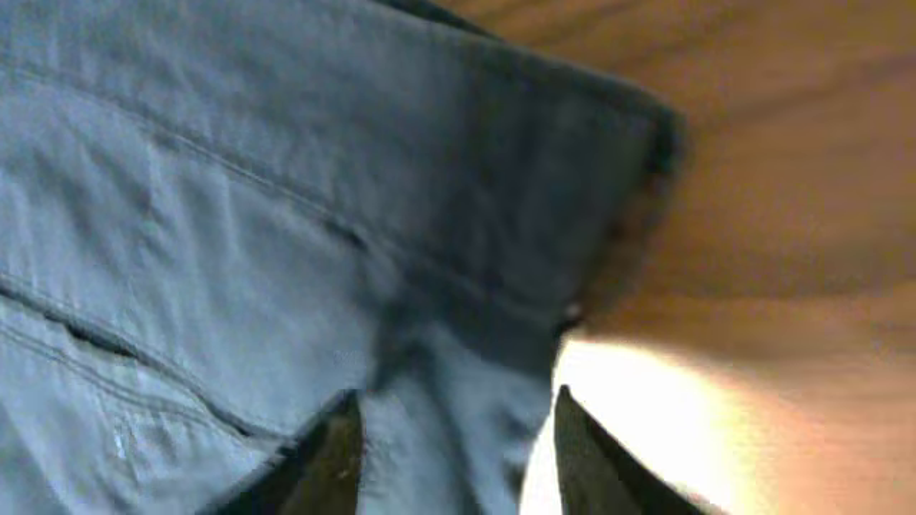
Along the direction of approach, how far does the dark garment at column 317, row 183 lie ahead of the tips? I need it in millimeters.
39 mm
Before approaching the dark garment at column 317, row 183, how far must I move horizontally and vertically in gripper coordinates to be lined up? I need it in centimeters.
Left: 3.4 cm, up: 4.0 cm
